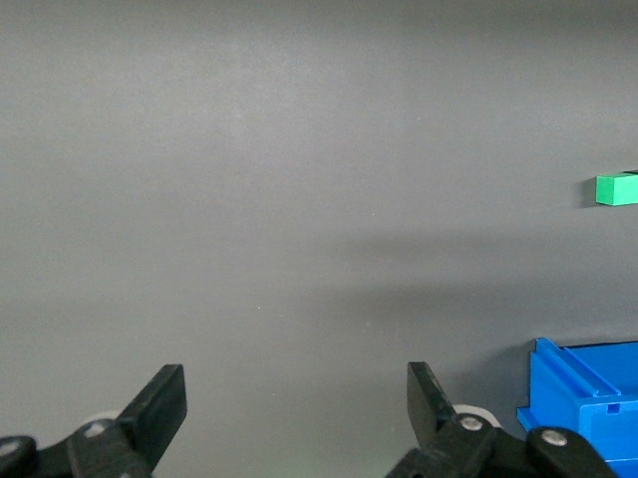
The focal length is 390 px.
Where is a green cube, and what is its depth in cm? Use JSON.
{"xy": [618, 190], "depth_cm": 48.6}
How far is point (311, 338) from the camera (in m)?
0.57
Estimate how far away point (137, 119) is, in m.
0.50
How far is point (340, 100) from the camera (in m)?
0.49
